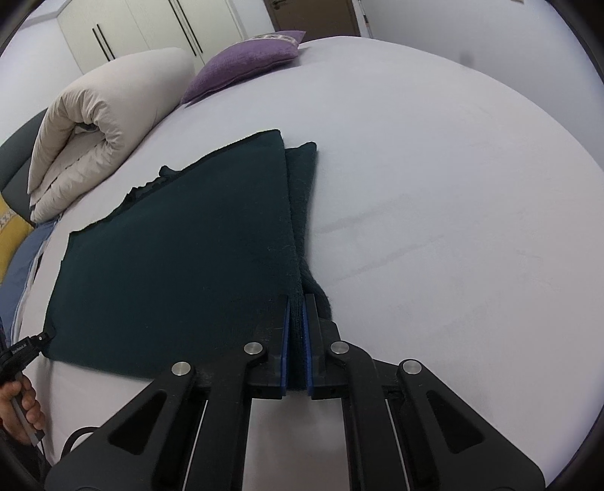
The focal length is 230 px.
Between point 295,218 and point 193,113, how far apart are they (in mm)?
603

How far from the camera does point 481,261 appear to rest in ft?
0.39

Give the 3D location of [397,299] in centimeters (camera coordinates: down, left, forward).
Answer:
(3.3, -6.2, 12.7)

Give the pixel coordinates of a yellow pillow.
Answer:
(12, 247)

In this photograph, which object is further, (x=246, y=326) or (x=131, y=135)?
(x=131, y=135)

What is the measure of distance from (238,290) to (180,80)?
1.01m

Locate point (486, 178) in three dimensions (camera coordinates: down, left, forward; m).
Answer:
(-0.061, -0.174, 0.152)

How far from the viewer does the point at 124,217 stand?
0.27 metres

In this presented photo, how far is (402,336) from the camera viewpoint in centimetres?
11.4

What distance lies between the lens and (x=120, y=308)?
17.4 cm

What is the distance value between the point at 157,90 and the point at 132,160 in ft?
1.01

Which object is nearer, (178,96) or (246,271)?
(246,271)

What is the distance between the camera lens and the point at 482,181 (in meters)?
0.15

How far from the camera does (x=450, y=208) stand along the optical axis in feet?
0.49

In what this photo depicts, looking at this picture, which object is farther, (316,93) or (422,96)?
(316,93)

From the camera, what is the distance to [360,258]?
0.497 feet

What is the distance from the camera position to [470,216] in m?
0.14

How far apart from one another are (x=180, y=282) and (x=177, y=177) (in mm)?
173
